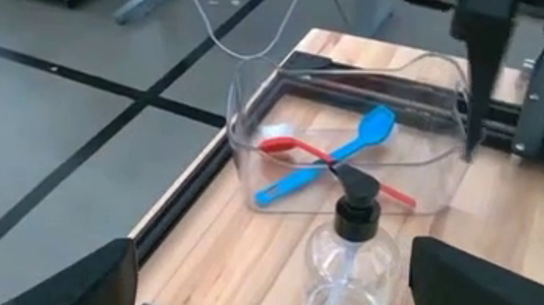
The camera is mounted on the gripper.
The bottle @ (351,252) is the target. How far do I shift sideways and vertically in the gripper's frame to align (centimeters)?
Right: 7.4 cm and down: 12.1 cm
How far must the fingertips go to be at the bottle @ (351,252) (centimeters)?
Around 26.9 cm
